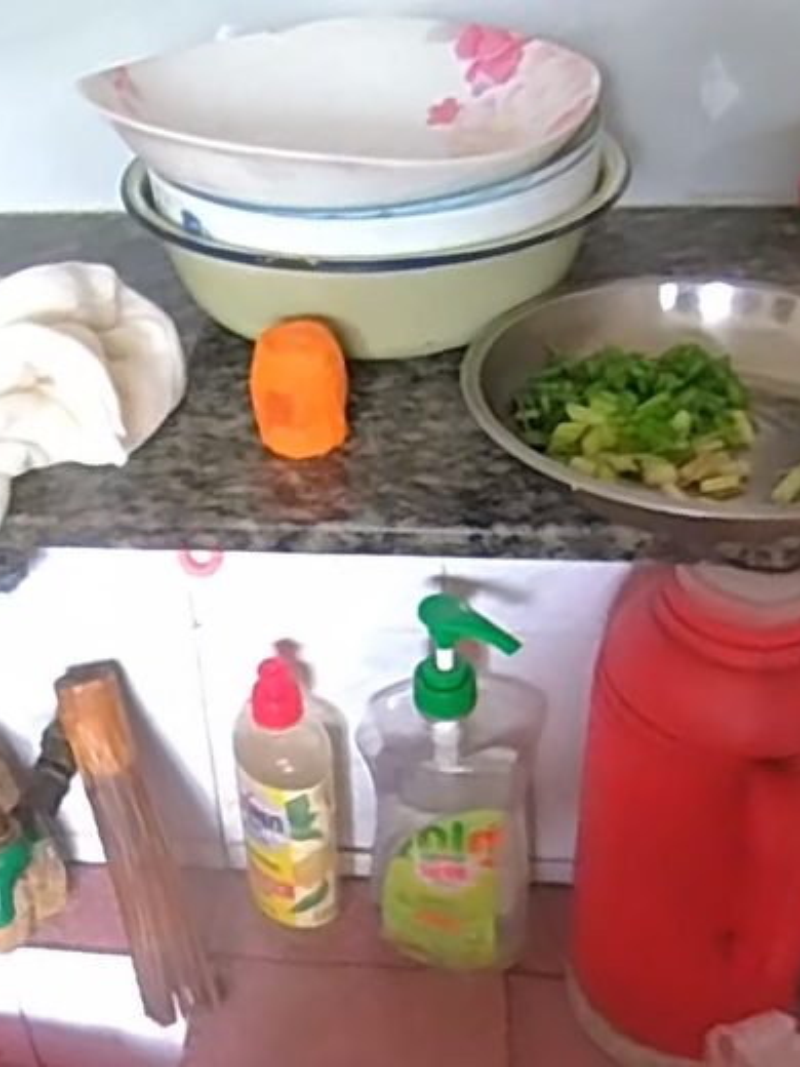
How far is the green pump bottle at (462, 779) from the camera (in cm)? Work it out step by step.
Edges: (457, 596), (422, 962)
True span: about 22.3 cm
Span in pixels = sqrt((457 - 422)^2 + (962 - 596)^2) = 368 px
Focal length: about 1190 px
Distance from the camera = focal length * true span / span in pixels = 1190 * 22.3 / 368 = 72.1 cm
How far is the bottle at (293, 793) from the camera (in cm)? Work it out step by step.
Edges: (274, 656), (299, 929)
True span: about 17.3 cm
Span in pixels = sqrt((299 - 274)^2 + (929 - 656)^2) = 274 px
Distance from the camera = focal length * true span / span in pixels = 1190 * 17.3 / 274 = 75.1 cm
